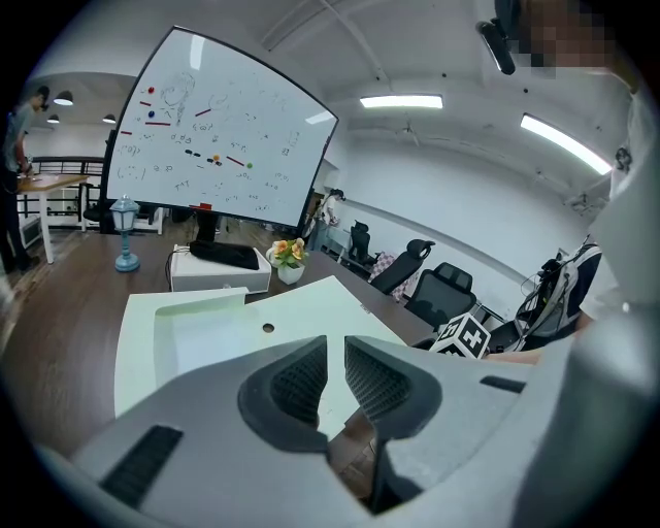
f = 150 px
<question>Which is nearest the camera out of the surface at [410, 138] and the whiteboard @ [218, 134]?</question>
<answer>whiteboard @ [218, 134]</answer>
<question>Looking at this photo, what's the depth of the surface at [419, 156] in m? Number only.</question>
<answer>2.5</answer>
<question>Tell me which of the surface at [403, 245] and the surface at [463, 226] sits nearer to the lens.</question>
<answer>surface at [463, 226]</answer>
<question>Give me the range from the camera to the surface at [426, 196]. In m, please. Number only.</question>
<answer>2.6</answer>
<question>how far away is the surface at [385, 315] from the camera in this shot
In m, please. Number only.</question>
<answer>0.6</answer>
